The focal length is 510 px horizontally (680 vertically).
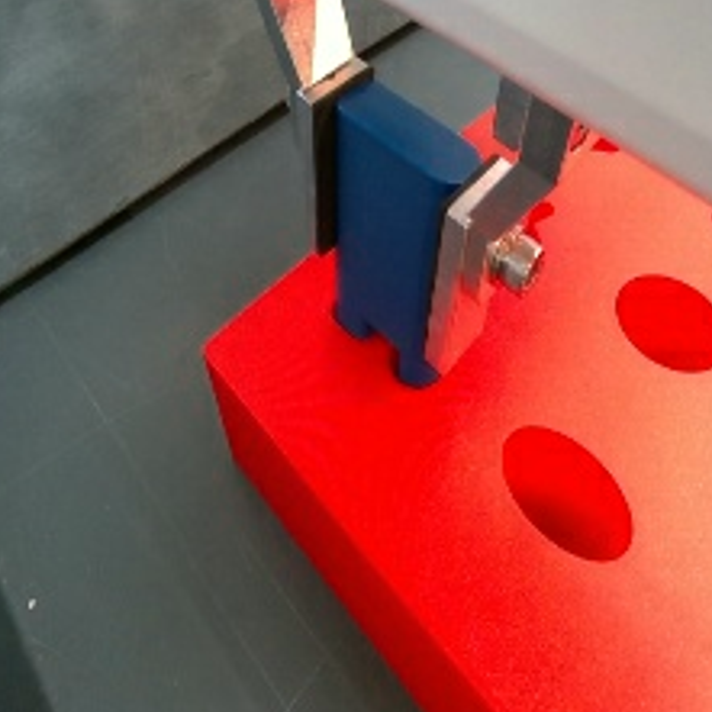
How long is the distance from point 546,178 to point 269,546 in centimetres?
13.6

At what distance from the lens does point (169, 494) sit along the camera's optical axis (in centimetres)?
19.9

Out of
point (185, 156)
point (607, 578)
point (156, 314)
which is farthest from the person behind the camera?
point (185, 156)

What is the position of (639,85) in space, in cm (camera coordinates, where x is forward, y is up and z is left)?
(6.1, 2.4, -3.4)

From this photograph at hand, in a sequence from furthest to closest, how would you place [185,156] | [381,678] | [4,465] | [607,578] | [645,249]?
[185,156] → [4,465] → [645,249] → [381,678] → [607,578]

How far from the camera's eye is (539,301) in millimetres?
175

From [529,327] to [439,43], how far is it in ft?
0.961

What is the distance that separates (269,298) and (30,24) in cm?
20.1

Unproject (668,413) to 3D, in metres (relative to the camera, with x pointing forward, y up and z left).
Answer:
(0.149, -0.013, -0.093)

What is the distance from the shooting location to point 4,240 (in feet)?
0.849

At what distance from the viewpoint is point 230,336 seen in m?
0.172

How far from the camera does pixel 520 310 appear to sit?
17.3 cm

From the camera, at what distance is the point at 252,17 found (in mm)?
333

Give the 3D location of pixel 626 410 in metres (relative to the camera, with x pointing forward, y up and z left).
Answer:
(0.150, -0.012, -0.081)

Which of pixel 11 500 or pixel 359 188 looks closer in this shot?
pixel 359 188

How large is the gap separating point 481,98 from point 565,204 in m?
0.185

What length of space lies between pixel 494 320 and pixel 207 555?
0.398 feet

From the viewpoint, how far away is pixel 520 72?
72 millimetres

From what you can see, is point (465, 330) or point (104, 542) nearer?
point (465, 330)

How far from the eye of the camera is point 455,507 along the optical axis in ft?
0.446

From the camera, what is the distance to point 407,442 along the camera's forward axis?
0.147 m

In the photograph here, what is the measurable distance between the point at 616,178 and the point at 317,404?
14.8 cm

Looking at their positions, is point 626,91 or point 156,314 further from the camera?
point 156,314
